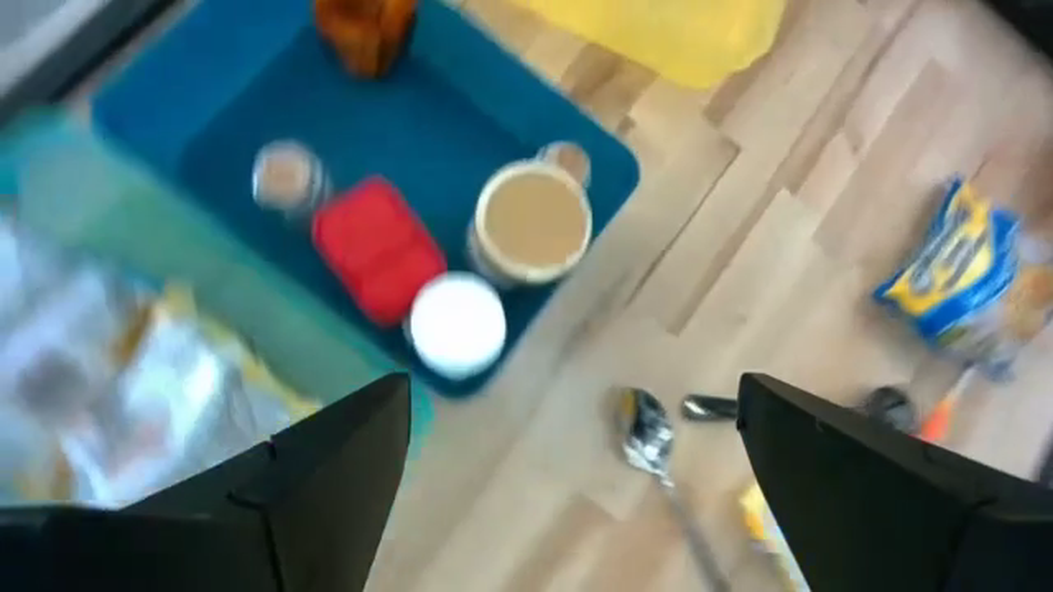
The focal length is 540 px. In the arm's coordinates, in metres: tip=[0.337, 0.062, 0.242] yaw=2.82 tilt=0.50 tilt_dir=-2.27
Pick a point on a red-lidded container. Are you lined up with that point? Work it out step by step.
Red-lidded container: pixel (374, 244)
Spot straight below the gripper: (482, 375)
Error right in the picture ≈ -0.058 m
Error up in the picture ≈ 0.068 m
Picture right, in the arm's axes = (cos(yaw), sin(yaw)) = (cos(2.82), sin(2.82)) = (-0.949, 0.316)
Picture up, in the arm's axes = (-sin(yaw), cos(yaw)) = (-0.316, -0.949)
Move = error right · picture right + error up · picture up = -0.058 · (-0.949, 0.316) + 0.068 · (-0.316, -0.949) = (0.034, -0.083) m
Goal = tip + move = (0.337, 0.062) + (0.034, -0.083) = (0.371, -0.021) m
Distance to move = √(0.034² + (-0.083)²) = 0.090 m
Lined up (within 0.02 m)? 0.090 ≥ 0.02, so no
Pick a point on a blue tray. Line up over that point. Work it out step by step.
Blue tray: pixel (239, 83)
Spot straight below the gripper: (482, 375)
Error right in the picture ≈ -0.154 m
Error up in the picture ≈ 0.189 m
Picture right, in the arm's axes = (cos(yaw), sin(yaw)) = (cos(2.82), sin(2.82)) = (-0.949, 0.316)
Picture up, in the arm's axes = (-sin(yaw), cos(yaw)) = (-0.316, -0.949)
Move = error right · picture right + error up · picture up = -0.154 · (-0.949, 0.316) + 0.189 · (-0.316, -0.949) = (0.086, -0.228) m
Goal = tip + move = (0.337, 0.062) + (0.086, -0.228) = (0.423, -0.166) m
Distance to move = √(0.086² + (-0.228)²) = 0.244 m
Lined up before the move (within 0.02 m)? 0.244 ≥ 0.02, so no
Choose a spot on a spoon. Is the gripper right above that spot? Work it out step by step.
Spoon: pixel (645, 425)
Spot straight below the gripper: (482, 375)
Error right in the picture ≈ 0.114 m
Error up in the picture ≈ -0.034 m
Picture right, in the arm's axes = (cos(yaw), sin(yaw)) = (cos(2.82), sin(2.82)) = (-0.949, 0.316)
Picture up, in the arm's axes = (-sin(yaw), cos(yaw)) = (-0.316, -0.949)
Move = error right · picture right + error up · picture up = 0.114 · (-0.949, 0.316) + (-0.034) · (-0.316, -0.949) = (-0.097, 0.068) m
Goal = tip + move = (0.337, 0.062) + (-0.097, 0.068) = (0.240, 0.130) m
Distance to move = √((-0.097)² + 0.068²) = 0.118 m
Lined up (within 0.02 m)? 0.118 ≥ 0.02, so no
